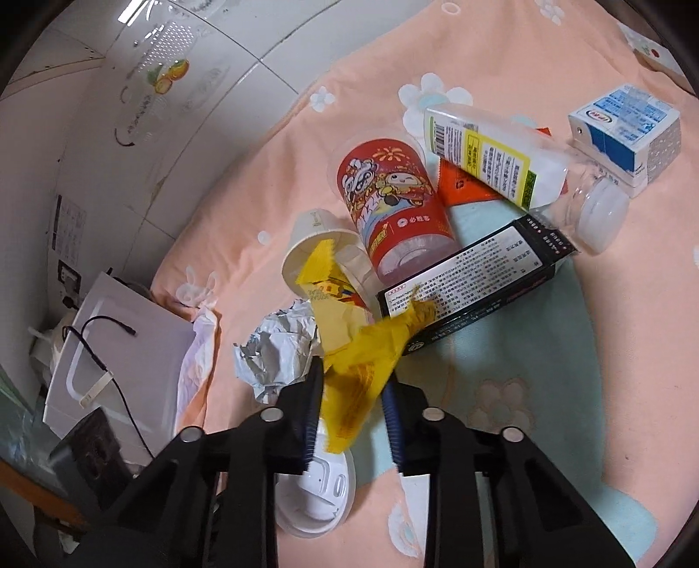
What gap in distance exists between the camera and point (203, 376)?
354mm

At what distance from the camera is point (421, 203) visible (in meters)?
0.153

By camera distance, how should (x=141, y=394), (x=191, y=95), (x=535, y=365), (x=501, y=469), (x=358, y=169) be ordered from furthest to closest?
(x=141, y=394) > (x=191, y=95) > (x=358, y=169) > (x=535, y=365) > (x=501, y=469)

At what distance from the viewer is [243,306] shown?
1.266 ft

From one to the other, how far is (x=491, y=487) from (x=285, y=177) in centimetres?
37.6

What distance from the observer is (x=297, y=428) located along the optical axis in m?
0.076

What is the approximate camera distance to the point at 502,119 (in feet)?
0.449

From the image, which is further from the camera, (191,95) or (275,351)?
(191,95)

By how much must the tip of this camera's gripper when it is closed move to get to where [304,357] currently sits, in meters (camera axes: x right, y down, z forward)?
(-0.033, 0.007, 0.060)

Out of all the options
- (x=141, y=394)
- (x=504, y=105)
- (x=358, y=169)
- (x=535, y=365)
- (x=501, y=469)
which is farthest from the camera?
(x=141, y=394)

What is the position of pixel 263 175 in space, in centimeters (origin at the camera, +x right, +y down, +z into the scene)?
(-11.7, -16.7, 33.0)

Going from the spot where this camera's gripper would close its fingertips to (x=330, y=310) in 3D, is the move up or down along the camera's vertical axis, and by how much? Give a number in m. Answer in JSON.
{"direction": "up", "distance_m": 0.030}

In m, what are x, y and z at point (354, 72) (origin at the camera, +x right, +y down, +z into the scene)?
(0.008, -0.277, 0.247)

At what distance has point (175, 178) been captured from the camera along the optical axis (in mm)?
332

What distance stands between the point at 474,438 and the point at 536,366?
0.252ft

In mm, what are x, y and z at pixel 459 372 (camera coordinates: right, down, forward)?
(64, 44, 141)

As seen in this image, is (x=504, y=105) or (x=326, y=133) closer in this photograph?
(x=504, y=105)

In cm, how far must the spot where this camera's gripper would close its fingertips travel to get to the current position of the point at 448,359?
6.2

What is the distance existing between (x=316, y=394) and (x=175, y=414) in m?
0.395

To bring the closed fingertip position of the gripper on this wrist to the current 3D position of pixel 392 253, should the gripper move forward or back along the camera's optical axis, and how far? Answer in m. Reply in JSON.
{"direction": "forward", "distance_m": 0.024}

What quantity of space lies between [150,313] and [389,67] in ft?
1.762

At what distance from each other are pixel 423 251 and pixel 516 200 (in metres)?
0.068

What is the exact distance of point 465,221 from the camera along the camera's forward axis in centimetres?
19.0

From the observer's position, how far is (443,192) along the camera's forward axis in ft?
0.679

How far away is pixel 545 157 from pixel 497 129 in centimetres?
4.0

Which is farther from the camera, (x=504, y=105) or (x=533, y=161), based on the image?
(x=504, y=105)

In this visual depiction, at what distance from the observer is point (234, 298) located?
42.8cm
